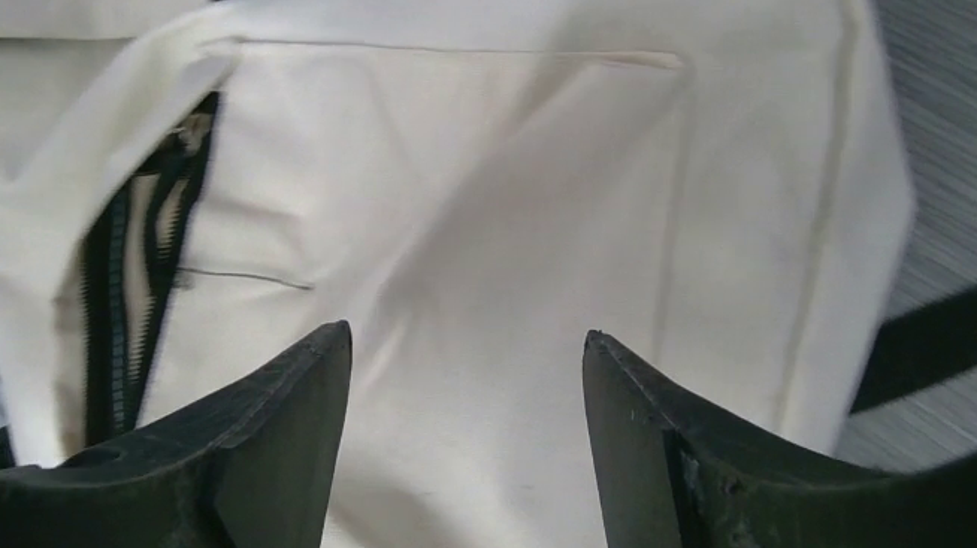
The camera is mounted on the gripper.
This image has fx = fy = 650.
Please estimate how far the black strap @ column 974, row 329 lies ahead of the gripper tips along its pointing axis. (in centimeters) 4.5cm
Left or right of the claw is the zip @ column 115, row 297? Left
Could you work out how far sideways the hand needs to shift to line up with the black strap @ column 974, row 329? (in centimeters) Right 17.7cm
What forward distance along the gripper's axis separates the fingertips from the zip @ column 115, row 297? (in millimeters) 41mm
